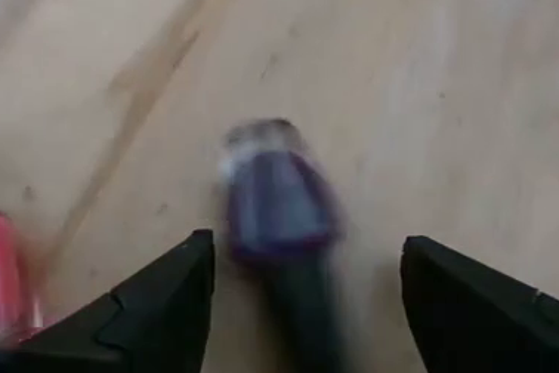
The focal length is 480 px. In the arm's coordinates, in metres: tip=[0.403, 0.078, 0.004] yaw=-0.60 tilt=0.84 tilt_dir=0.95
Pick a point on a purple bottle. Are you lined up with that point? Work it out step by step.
Purple bottle: at (280, 213)
Spot straight below the gripper: (304, 253)
Error right in the picture ≈ -0.007 m
Error up in the picture ≈ 0.003 m
Picture right, in the arm's axes = (cos(yaw), sin(yaw)) = (cos(-0.60), sin(-0.60)) = (0.825, -0.565)
Picture up, in the arm's axes = (-sin(yaw), cos(yaw)) = (0.565, 0.825)
Move = error right × picture right + error up × picture up = -0.007 × (0.825, -0.565) + 0.003 × (0.565, 0.825) = (-0.004, 0.006) m
Goal = tip + move = (0.403, 0.078) + (-0.004, 0.006) = (0.399, 0.084) m
Length of the move = √((-0.004)² + 0.006²) = 0.007 m
Lined up (within 0.02 m)? 0.007 < 0.02, so yes
